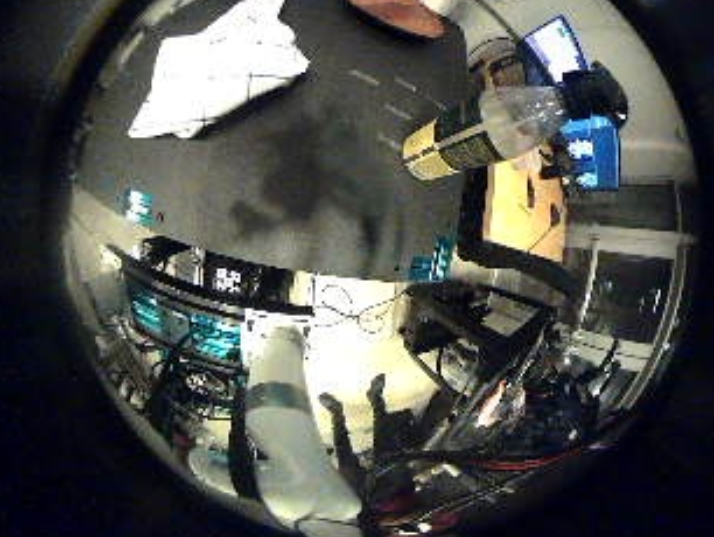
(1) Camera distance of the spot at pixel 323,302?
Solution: That's 120.2 cm.
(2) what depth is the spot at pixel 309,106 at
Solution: The depth is 17.2 cm.
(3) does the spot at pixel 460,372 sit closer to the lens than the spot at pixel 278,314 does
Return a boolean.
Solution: false
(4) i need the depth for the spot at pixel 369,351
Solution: Somewhere near 145.6 cm.
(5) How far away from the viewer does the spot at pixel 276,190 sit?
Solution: Somewhere near 19.8 cm.
